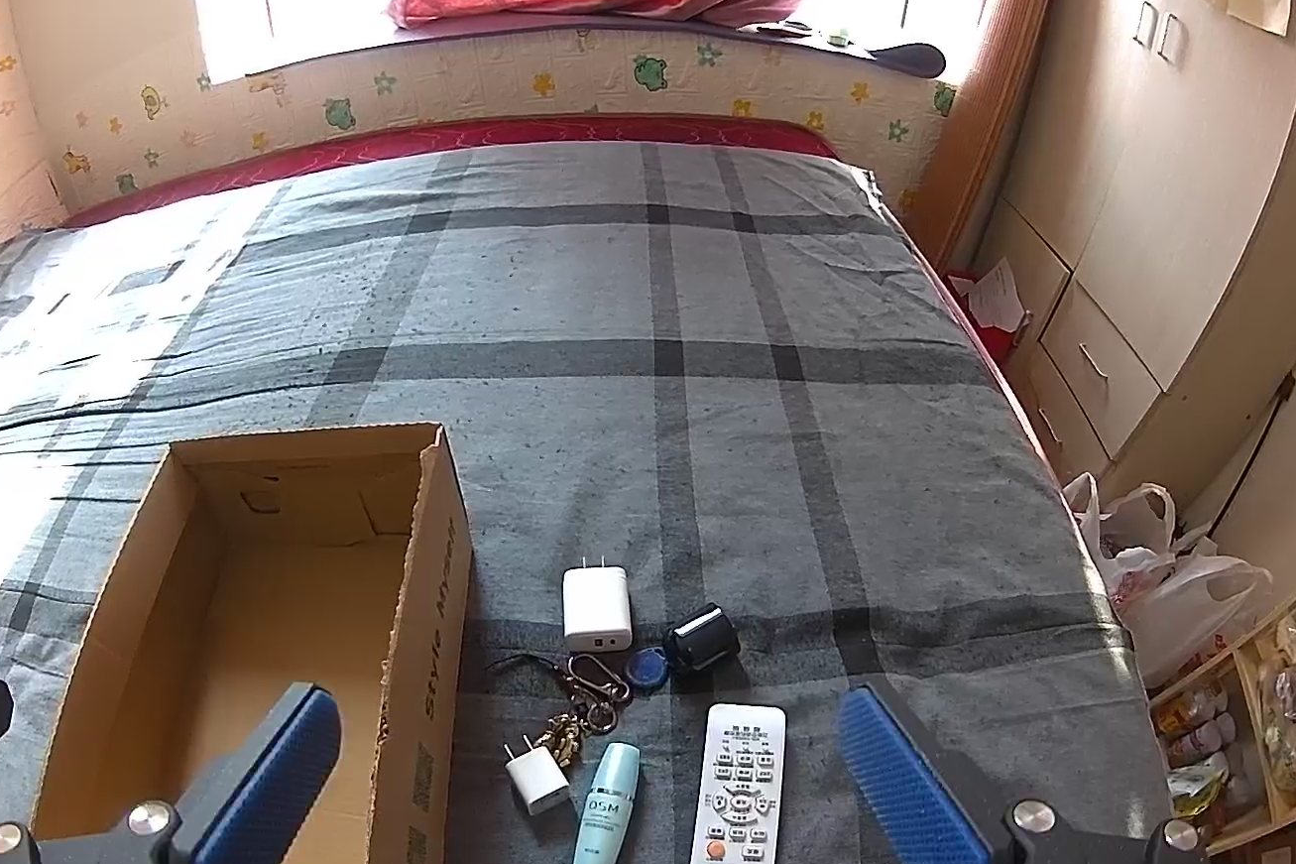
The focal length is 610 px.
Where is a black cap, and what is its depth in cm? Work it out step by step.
Location: (704, 639)
Opposite edges: (666, 658), (732, 624)
Span in the image = √((732 − 666)² + (658 − 624)²) = 74 px
Real span ≈ 4.5 cm
Distance = focal length × real span ÷ span in the image = 610 × 4.5 ÷ 74 = 37.1 cm
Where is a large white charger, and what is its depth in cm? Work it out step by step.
Location: (598, 609)
Opposite edges: (596, 565), (598, 653)
Span in the image = √((598 − 596)² + (653 − 565)²) = 88 px
Real span ≈ 5.8 cm
Distance = focal length × real span ÷ span in the image = 610 × 5.8 ÷ 88 = 40.2 cm
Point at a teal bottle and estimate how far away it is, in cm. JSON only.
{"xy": [605, 815], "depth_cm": 30.5}
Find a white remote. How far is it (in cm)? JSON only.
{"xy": [734, 815], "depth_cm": 30.5}
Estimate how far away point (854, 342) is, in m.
0.578
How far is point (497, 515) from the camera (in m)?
0.454
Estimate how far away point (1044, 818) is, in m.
0.062
